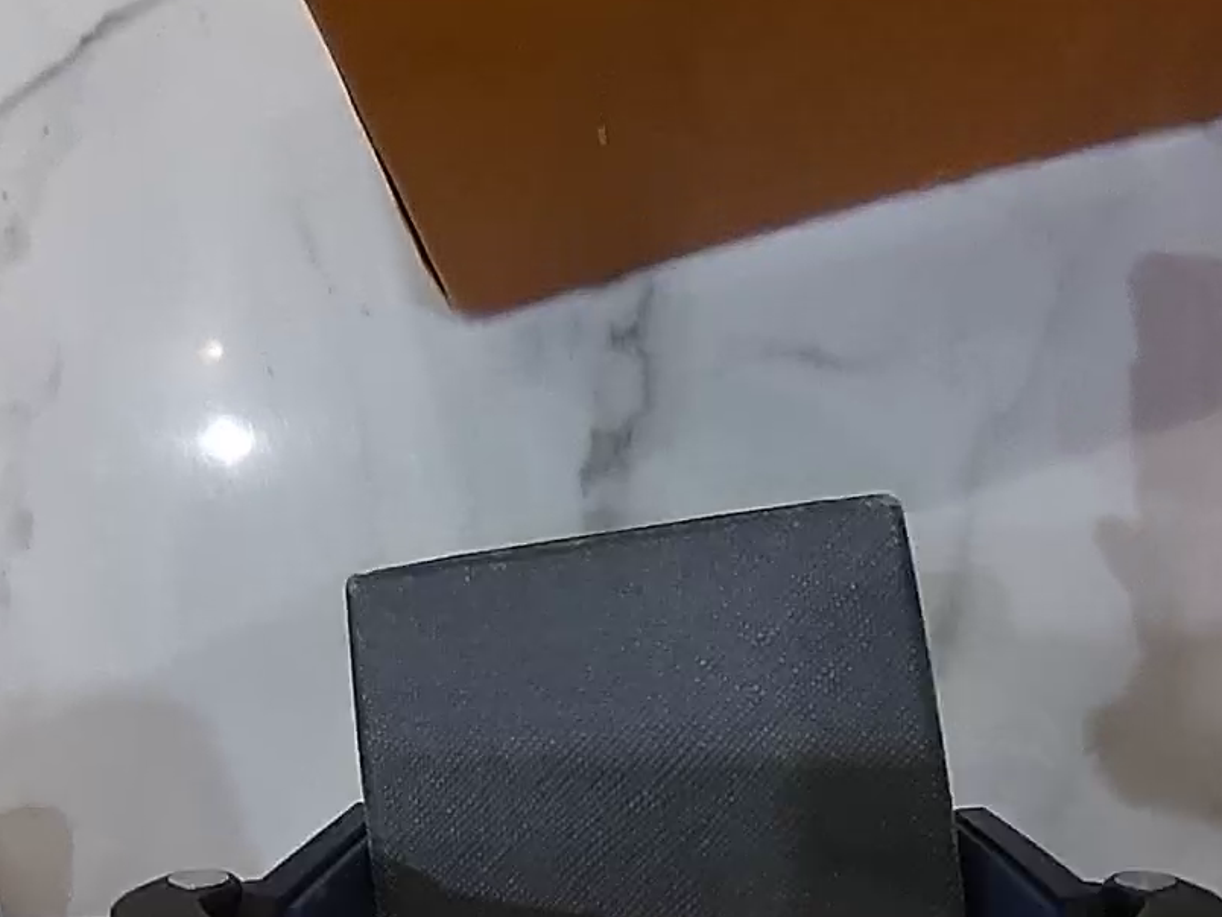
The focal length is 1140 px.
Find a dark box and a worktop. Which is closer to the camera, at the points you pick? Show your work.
Dark box: pixel (655, 803), depth ≈ 12.1 cm
Worktop: pixel (101, 332), depth ≈ 25.4 cm
Comparison: 12.1 < 25.4
Closer: dark box
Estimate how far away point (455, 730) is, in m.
0.12
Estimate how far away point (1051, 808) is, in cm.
20.7
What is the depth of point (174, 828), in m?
0.22
